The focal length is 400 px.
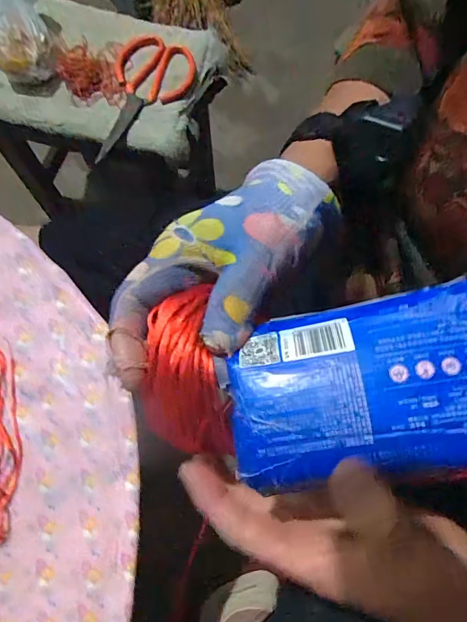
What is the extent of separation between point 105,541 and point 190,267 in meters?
0.24

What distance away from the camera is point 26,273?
1.293 ft

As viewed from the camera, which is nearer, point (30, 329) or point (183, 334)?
point (183, 334)

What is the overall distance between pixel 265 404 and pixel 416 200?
0.14 metres

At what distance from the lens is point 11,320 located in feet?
1.24

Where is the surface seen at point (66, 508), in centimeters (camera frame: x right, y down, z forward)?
(-13.7, 16.6, 31.7)

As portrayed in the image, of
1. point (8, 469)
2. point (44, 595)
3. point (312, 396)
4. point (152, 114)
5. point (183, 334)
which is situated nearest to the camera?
point (312, 396)

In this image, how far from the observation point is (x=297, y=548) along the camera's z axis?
0.19 m

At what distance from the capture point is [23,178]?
30.88 inches

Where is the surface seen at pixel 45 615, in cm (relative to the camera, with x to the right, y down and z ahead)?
(-14.7, 24.1, 29.0)

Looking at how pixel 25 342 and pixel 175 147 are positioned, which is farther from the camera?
pixel 175 147

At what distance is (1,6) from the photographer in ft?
1.77

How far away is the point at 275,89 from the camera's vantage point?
109.0cm

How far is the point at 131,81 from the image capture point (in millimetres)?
574

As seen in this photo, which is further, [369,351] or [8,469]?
[8,469]

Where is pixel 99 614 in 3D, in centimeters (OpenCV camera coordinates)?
(-10.4, 23.8, 28.7)

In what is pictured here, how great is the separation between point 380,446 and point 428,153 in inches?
5.75

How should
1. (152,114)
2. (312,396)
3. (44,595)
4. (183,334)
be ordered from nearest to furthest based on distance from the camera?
1. (312,396)
2. (183,334)
3. (44,595)
4. (152,114)

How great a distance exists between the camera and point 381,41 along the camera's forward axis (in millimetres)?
294

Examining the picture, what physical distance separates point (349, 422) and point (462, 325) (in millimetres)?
64

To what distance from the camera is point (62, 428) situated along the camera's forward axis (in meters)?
0.34

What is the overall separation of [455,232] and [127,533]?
0.31 m

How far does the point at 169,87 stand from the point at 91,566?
21.75 inches
